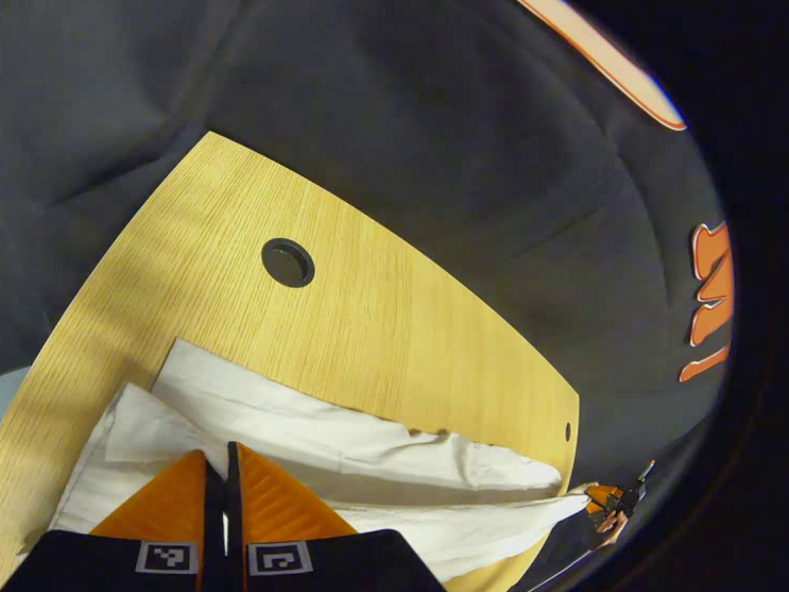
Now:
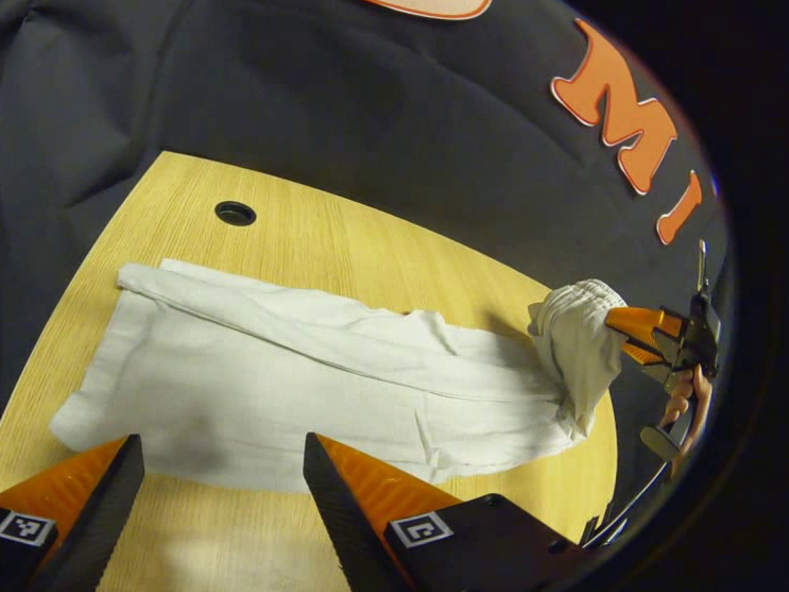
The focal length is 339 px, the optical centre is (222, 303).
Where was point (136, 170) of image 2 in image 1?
[167, 153]
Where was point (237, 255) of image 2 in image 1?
[279, 337]
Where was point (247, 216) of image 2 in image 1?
[303, 269]
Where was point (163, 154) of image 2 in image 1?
[208, 137]
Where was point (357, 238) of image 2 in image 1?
[420, 317]
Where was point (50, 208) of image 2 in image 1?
[34, 204]
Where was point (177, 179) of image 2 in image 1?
[221, 182]
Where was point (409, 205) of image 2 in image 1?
[483, 278]
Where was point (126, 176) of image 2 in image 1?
[152, 160]
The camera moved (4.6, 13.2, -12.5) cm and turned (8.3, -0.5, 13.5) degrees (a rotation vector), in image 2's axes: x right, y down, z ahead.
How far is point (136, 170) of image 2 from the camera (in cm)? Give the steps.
In image 1: (167, 153)
Lens distortion: too large to triangulate
Depth by eye ≈ 52.8 cm
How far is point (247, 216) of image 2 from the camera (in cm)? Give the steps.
In image 1: (303, 269)
Lens distortion: too large to triangulate
Depth by eye ≈ 47.3 cm
